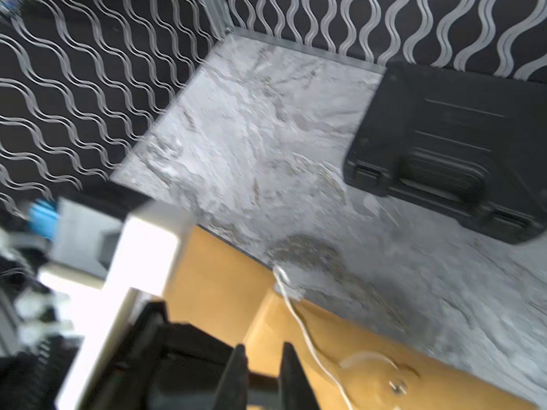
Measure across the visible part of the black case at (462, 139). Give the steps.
Actual size ≈ 19.1 cm
Edge pixels: (442, 213), (480, 74)
Size in pixels = √((480 − 442)² + (213 − 74)²) = 144 px
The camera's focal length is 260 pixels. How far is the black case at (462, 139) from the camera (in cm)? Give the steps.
Depth = focal length × actual size ÷ size in pixels = 260 × 19.1 ÷ 144 = 34.5 cm
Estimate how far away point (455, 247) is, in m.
0.35
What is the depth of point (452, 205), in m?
0.34
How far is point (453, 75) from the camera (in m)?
0.38
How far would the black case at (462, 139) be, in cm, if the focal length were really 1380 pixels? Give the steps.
Depth = focal length × actual size ÷ size in pixels = 1380 × 19.1 ÷ 144 = 183.0 cm
